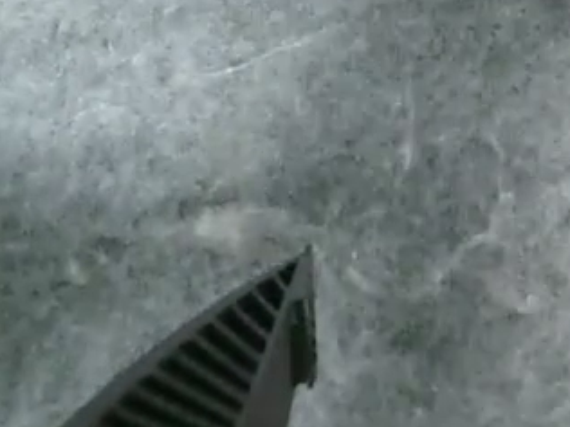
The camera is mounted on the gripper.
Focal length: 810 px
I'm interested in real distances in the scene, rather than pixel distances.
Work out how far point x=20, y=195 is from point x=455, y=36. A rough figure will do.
roughly 11 cm
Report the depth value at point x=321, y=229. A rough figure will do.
roughly 20 cm
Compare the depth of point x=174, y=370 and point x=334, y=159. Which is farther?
point x=334, y=159
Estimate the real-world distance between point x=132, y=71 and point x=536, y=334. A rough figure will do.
roughly 12 cm
